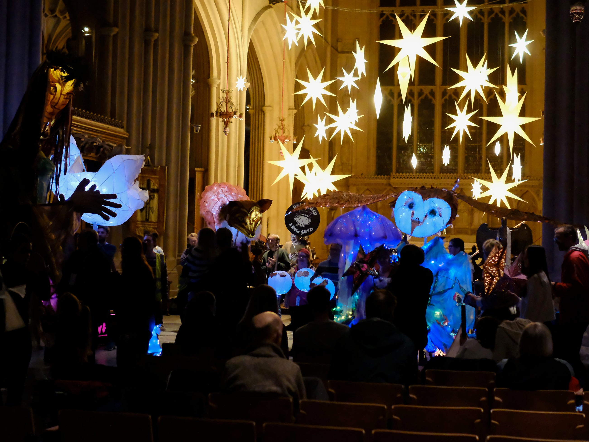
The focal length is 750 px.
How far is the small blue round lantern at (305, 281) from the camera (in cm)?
958.6
